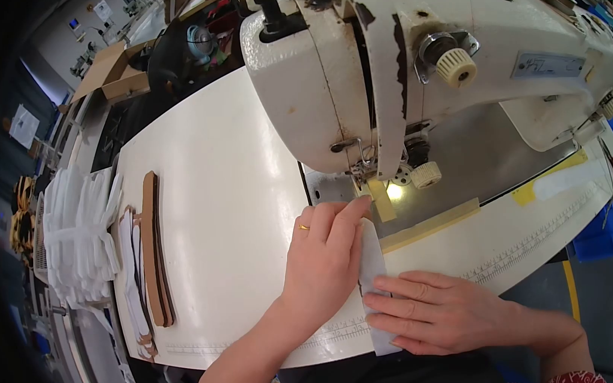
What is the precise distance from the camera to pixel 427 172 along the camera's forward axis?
13.0 centimetres

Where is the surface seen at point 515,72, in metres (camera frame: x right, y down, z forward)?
(0.116, -0.070, 0.078)

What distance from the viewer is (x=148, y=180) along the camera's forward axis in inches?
15.45

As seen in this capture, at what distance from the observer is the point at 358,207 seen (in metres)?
0.214

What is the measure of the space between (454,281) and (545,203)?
7.50 inches

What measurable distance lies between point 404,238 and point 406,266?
3.2 cm

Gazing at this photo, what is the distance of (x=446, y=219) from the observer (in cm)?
23.4

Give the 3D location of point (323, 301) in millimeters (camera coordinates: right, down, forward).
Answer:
(12, 99, 192)

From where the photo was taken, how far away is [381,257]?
0.243 metres

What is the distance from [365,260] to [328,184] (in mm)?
104

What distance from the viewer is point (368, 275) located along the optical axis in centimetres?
23.9

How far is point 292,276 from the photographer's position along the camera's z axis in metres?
0.218

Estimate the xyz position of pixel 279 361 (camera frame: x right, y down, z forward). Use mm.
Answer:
(-39, 187, 207)

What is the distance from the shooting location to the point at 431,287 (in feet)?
0.627

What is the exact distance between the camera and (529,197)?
20.1 cm

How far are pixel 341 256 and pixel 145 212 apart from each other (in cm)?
38.8
